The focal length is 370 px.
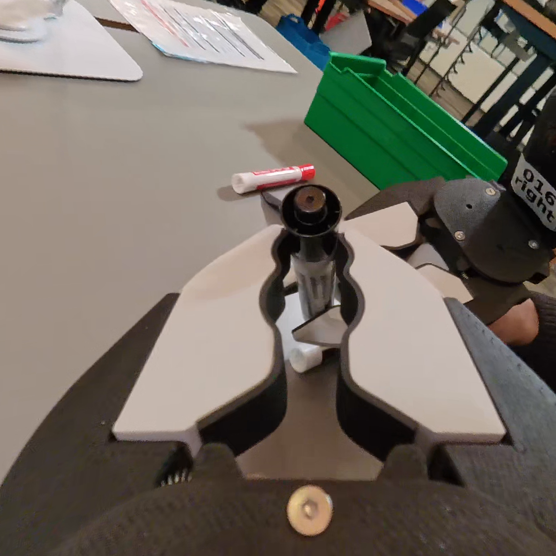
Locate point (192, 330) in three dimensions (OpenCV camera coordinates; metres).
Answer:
(-0.019, 0.011, 0.087)

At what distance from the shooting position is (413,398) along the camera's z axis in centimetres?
6.8

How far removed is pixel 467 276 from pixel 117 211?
0.808 ft

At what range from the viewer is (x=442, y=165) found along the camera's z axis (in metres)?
0.447

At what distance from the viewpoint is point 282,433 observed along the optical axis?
23.6 centimetres

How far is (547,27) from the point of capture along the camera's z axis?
125.0 cm

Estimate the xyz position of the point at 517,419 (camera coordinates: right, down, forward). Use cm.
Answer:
(4.2, 2.5, 6.3)

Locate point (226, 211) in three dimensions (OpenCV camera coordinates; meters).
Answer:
(-0.044, -0.062, 0.343)

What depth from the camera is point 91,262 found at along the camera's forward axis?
25.3 cm

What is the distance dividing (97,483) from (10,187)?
0.264m

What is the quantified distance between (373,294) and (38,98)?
0.358 metres

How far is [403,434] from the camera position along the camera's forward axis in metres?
0.065

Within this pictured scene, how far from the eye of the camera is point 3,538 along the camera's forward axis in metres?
0.057

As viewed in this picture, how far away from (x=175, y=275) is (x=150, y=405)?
210 millimetres

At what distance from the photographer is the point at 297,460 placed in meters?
0.229

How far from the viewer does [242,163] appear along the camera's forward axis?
1.325 feet
